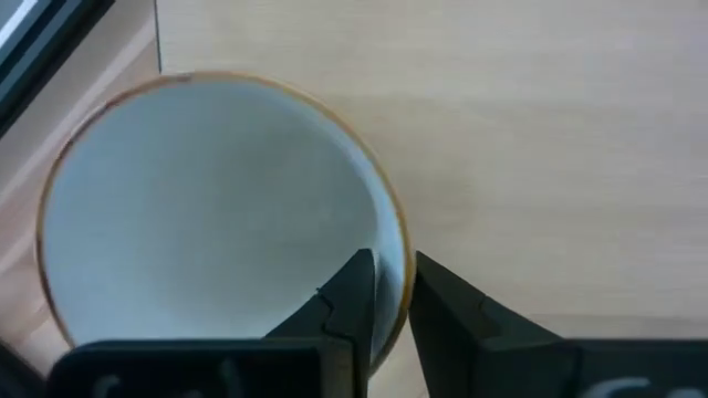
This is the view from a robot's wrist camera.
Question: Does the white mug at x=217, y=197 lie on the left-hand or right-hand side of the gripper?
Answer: That's left.

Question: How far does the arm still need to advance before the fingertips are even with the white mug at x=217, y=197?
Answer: 17 mm or so.

